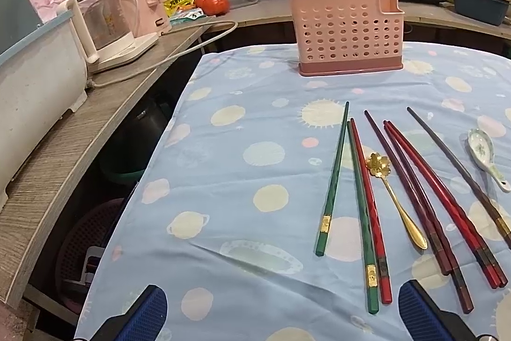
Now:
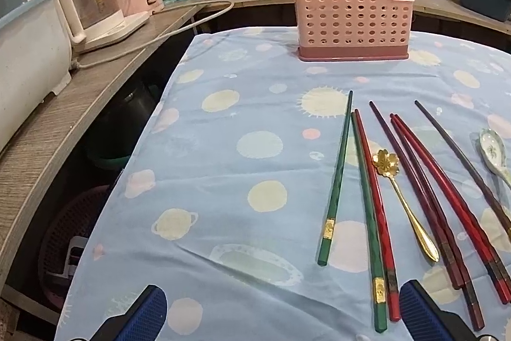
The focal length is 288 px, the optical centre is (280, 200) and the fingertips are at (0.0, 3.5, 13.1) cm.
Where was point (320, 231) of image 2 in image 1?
[318, 226]
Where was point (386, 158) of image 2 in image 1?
[378, 160]
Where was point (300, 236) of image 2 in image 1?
[301, 232]
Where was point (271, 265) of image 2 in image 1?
[274, 257]
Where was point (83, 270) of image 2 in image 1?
[103, 270]
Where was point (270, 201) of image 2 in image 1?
[273, 202]
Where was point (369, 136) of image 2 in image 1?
[363, 142]
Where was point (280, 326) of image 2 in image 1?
[282, 310]
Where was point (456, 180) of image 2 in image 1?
[445, 177]
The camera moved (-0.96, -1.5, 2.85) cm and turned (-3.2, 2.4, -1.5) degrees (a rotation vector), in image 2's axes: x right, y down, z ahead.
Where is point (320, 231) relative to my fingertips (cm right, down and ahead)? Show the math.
In image 1: (318, 226)
Lens distortion: small
Corrected for the turn = (318, 226) rotated by (3.2, -2.4, 1.5) degrees = (305, 211)
Shift in y = 211 - 231 = -20 px
Pixels from centre = 211 - 200 = 11 px
Depth = (focal length × move down - pixels from centre × move ahead) / shift = (288 × (-1.5) - 11 × 2.85) / (-20) = (-432 - 31.35) / (-20) = -463.35 / (-20) = 23.2 cm
Right of the camera = (x - centre x) × depth / focal length = (320 - 280) × 23.2 / 288 = 3.2 cm
Down from the camera = (y - centre y) × depth / focal length = (231 - 200) × 23.2 / 288 = 2.5 cm
Offset = (right, down, depth) - fingertips = (3.2, 2.5, 23.2) - (0.0, 3.5, 13.1) = (3.2, -1.0, 10.1) cm
Would closing now pinch that exact spot? no
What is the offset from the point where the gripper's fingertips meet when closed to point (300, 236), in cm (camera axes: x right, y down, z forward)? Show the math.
In image 1: (301, 232)
Lens distortion: small
Corrected for the turn = (301, 232) rotated by (3.2, -2.4, 1.5) degrees = (288, 216)
Shift in y = 216 - 236 = -20 px
Pixels from centre = 216 - 200 = 16 px
Depth = (focal length × move down - pixels from centre × move ahead) / shift = (288 × (-1.5) - 16 × 2.85) / (-20) = (-432 - 45.6) / (-20) = -477.6 / (-20) = 23.9 cm
Right of the camera = (x - centre x) × depth / focal length = (300 - 280) × 23.9 / 288 = 1.7 cm
Down from the camera = (y - centre y) × depth / focal length = (236 - 200) × 23.9 / 288 = 3.0 cm
Offset = (right, down, depth) - fingertips = (1.7, 3.0, 23.9) - (0.0, 3.5, 13.1) = (1.7, -0.5, 10.8) cm
Would closing now pinch that exact spot? no
